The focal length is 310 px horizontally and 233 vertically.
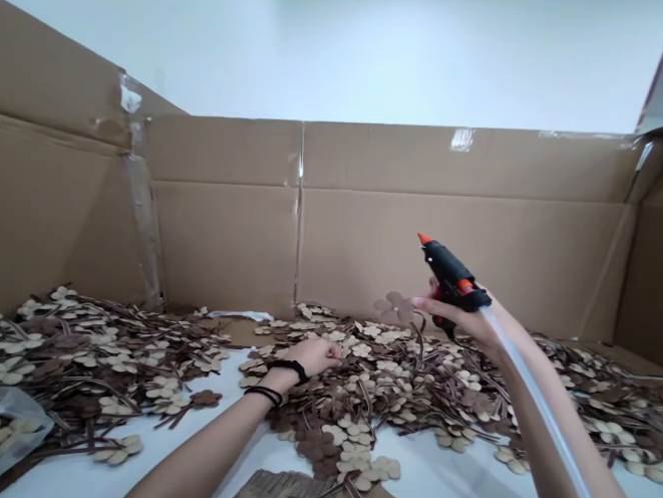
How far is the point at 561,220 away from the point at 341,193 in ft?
1.637

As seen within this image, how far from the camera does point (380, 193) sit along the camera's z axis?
0.725 meters

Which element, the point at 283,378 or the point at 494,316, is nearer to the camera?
the point at 494,316

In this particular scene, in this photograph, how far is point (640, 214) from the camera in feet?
2.235

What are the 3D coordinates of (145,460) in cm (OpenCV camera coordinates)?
(-20.9, 31.5, 32.3)

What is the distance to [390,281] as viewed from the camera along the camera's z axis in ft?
2.461

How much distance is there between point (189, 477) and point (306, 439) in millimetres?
150

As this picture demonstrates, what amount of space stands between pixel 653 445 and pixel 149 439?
0.635 m

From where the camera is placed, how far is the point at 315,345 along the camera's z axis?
47.0 centimetres

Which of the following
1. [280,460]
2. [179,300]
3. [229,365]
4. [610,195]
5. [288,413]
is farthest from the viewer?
[179,300]

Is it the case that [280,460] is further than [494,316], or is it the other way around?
[280,460]

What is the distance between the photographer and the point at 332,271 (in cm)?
76.3

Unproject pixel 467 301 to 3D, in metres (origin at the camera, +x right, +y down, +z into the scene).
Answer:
(0.124, 0.063, 0.276)

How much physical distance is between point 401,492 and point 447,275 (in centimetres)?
30.7

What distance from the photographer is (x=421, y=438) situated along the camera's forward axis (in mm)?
376

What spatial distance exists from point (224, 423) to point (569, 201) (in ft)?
2.730

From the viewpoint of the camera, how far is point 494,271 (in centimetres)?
73.7

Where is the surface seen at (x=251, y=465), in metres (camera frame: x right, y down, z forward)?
(-0.090, 0.322, 0.320)

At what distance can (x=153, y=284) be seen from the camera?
0.789 m

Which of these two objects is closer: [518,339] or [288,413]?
[518,339]

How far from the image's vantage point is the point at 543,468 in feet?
0.718

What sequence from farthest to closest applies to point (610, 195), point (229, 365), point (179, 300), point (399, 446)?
1. point (179, 300)
2. point (610, 195)
3. point (229, 365)
4. point (399, 446)

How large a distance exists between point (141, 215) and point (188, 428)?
610 millimetres
